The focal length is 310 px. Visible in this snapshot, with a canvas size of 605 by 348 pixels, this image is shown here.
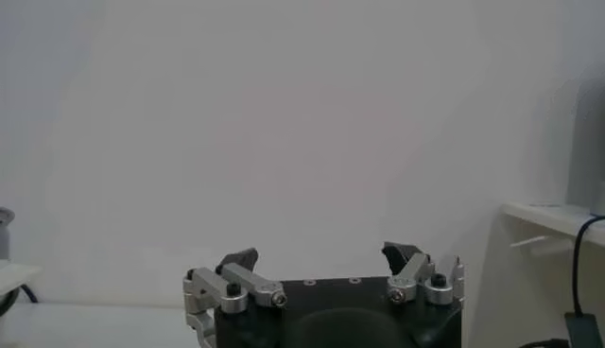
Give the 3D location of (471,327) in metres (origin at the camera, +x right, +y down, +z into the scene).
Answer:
(0.317, 0.282, 0.589)

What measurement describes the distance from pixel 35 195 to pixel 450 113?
74.3 centimetres

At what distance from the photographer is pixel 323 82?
528mm

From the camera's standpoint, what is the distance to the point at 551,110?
1.752 ft

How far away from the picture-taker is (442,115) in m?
0.54

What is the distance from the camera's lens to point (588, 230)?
0.38m

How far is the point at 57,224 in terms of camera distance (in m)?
0.55

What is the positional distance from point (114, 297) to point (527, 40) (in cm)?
85.7

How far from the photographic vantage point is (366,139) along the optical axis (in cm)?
54.0

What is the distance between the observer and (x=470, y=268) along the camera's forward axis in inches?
22.44

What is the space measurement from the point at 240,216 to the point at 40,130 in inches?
14.88

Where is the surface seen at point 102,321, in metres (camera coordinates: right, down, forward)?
(-0.337, 0.234, 0.512)

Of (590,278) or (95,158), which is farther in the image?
(95,158)

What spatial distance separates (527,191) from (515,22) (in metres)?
0.29

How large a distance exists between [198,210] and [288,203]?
160 mm

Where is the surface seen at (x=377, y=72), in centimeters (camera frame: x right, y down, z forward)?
(12.3, -18.2, 52.6)

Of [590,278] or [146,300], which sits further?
[146,300]

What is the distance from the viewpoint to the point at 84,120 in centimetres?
53.4

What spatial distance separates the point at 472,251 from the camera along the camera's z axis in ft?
1.86

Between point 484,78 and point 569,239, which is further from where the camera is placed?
point 484,78

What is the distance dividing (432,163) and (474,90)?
141 mm
